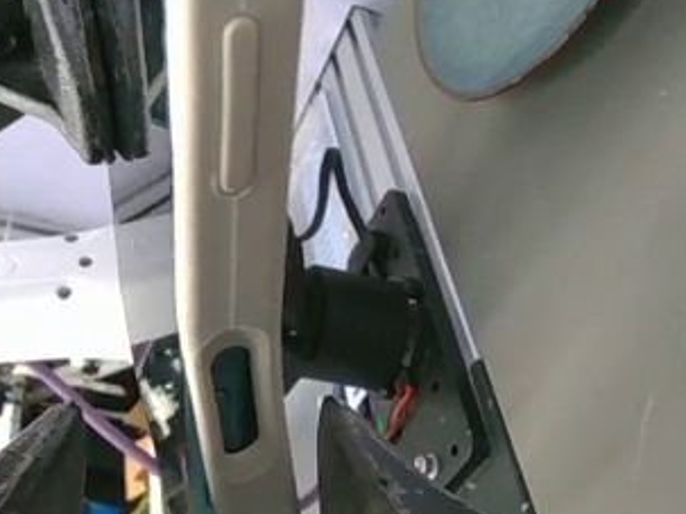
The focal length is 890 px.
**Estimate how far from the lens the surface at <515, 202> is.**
17.7in.

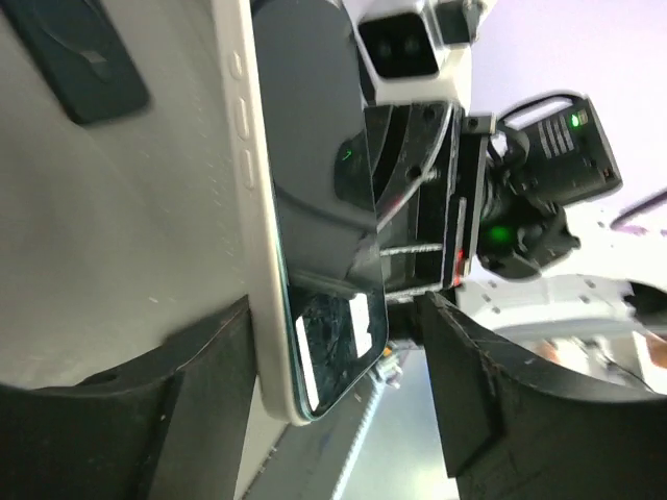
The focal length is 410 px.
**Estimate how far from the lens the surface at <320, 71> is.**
5.7in.

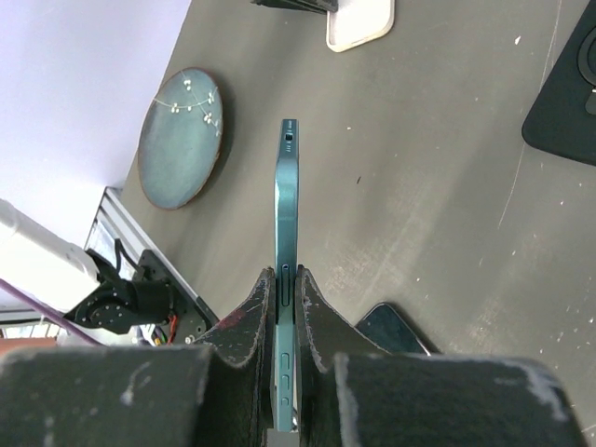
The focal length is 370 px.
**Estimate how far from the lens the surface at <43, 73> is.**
22.2in.

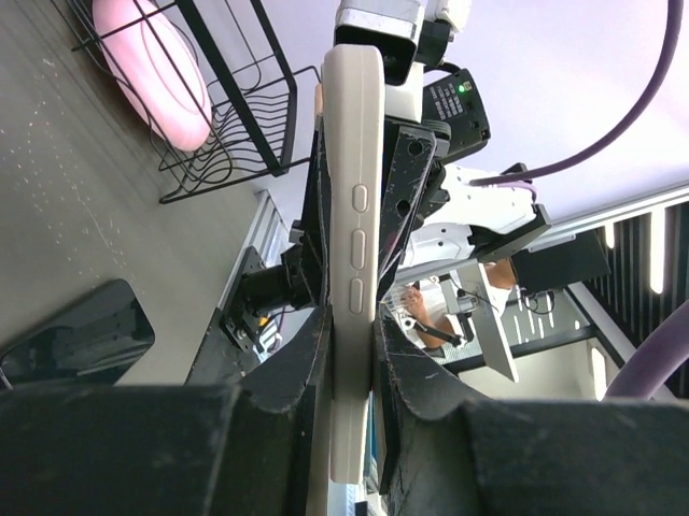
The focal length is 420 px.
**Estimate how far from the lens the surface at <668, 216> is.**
119.2in.

